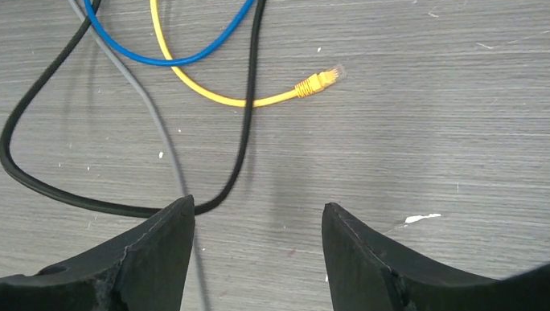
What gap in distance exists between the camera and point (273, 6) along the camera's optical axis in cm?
32.2

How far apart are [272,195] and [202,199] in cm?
6.5

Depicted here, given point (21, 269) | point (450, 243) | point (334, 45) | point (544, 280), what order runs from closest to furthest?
point (544, 280)
point (450, 243)
point (334, 45)
point (21, 269)

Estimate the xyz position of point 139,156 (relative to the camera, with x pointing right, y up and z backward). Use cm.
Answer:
(-13.1, -0.1, -33.0)

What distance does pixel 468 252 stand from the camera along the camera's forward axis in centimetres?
27.2

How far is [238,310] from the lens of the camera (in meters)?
0.30

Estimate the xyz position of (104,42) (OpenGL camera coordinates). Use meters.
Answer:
(-0.174, 0.115, -0.350)

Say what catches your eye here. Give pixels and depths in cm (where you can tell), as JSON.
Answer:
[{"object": "grey cable", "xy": [160, 129]}, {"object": "free yellow plug", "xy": [317, 81], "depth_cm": 29.5}]

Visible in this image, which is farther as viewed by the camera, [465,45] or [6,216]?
[6,216]

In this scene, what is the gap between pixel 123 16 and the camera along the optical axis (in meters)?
0.35

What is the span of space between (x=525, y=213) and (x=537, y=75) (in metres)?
0.11

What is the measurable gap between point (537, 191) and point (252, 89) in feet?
0.79

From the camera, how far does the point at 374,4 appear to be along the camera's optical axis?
306 millimetres

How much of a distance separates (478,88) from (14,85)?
1.487 feet

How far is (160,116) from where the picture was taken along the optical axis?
331mm

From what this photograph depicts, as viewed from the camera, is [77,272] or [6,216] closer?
[77,272]

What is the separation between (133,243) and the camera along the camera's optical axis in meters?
0.09

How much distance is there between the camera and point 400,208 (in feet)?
0.93
